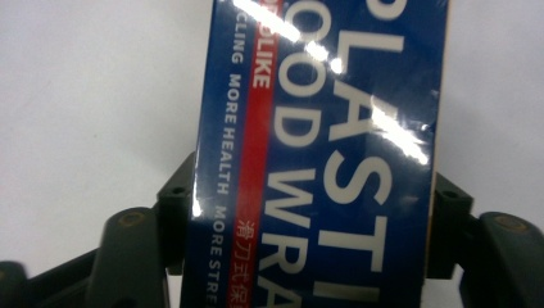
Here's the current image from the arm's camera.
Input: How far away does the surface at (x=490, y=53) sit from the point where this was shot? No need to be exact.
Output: Estimated at 12 centimetres.
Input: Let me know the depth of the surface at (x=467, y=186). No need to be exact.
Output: Looks like 12 centimetres.
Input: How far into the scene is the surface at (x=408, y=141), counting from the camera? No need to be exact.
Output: About 5 centimetres from the camera.
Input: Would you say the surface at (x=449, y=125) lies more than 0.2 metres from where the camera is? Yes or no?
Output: no
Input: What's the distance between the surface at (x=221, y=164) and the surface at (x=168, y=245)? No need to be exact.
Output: Estimated: 3 centimetres.
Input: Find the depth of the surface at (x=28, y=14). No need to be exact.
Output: It's about 12 centimetres away.
